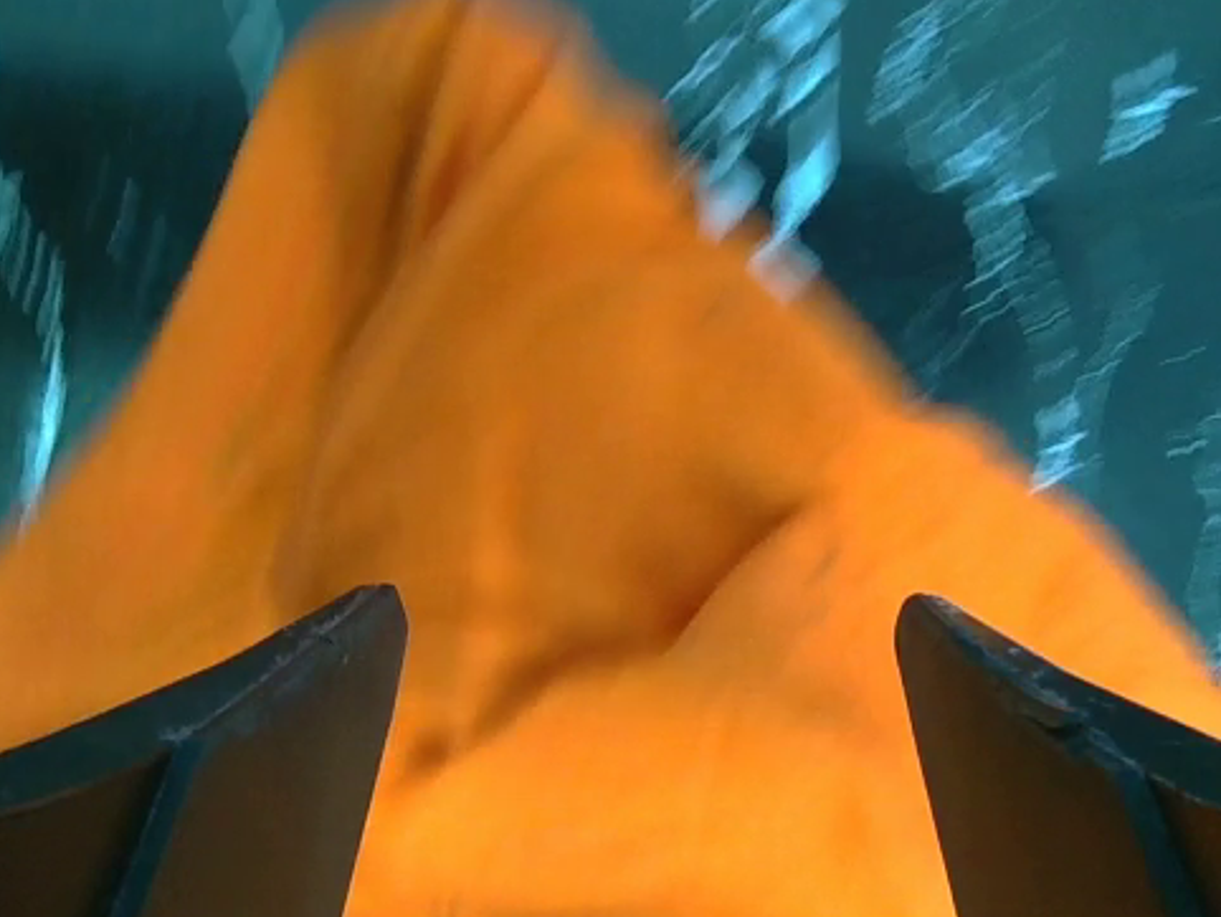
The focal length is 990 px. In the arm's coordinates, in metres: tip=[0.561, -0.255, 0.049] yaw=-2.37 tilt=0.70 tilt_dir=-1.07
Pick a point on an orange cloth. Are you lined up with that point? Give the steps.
Orange cloth: at (459, 368)
Going straight down, the gripper lands at: (619, 576)
Offset right in the picture ≈ -0.026 m
Offset up in the picture ≈ 0.036 m
Picture right, in the arm's axes = (cos(yaw), sin(yaw)) = (cos(-2.37), sin(-2.37)) = (-0.717, -0.697)
Picture up, in the arm's axes = (-sin(yaw), cos(yaw)) = (0.697, -0.717)
Move = offset right · picture right + offset up · picture up = -0.026 · (-0.717, -0.697) + 0.036 · (0.697, -0.717) = (0.044, -0.008) m
Goal = tip + move = (0.561, -0.255) + (0.044, -0.008) = (0.605, -0.263) m
Distance to move = √(0.044² + (-0.008)²) = 0.045 m
Lined up (within 0.02 m)? 0.045 ≥ 0.02, so no
